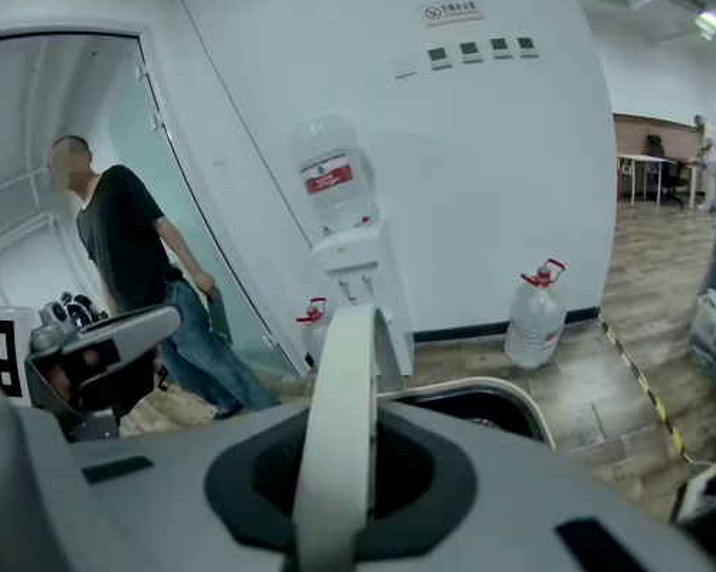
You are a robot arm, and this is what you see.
distance from camera to the spot at (456, 338)? (in inches) Roughly is fine.
About 48 in.
Estimate the camera's range to the pale handle seen at (341, 403). (in inches) Roughly is fine.
The camera is 3 in from the pale handle seen at (341, 403).
Give me the depth of the spot at (411, 134). (in inches) Roughly is fine.
Depth: 30 in.
